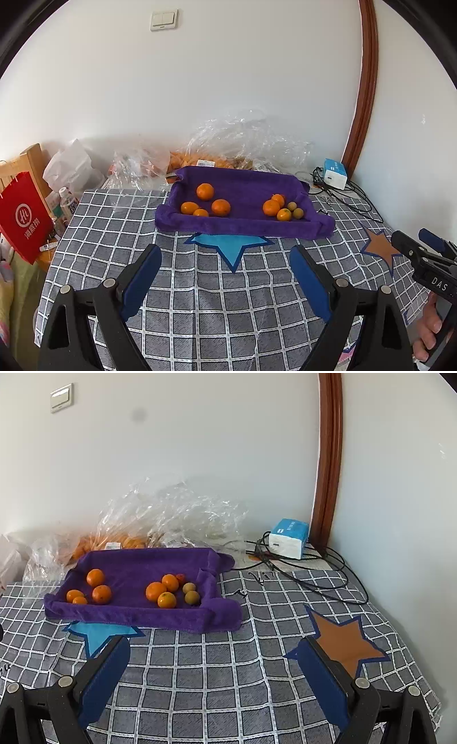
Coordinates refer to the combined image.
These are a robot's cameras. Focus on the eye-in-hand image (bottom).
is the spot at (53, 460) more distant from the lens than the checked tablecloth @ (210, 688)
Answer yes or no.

Yes

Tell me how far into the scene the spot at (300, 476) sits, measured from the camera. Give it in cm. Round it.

Roughly 61 centimetres

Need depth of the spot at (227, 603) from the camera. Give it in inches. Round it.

Roughly 13 inches

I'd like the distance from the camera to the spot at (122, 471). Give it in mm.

Roughly 517 millimetres

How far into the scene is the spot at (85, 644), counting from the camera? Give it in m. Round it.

Roughly 0.28 metres

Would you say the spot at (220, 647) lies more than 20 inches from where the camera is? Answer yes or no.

No

